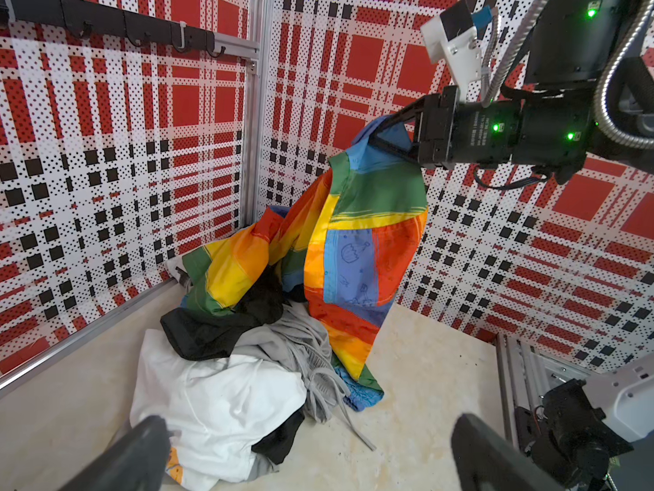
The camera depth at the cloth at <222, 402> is 39.6 cm.
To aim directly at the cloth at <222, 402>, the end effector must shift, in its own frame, down.
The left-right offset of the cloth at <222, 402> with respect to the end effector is 11.3 cm left.
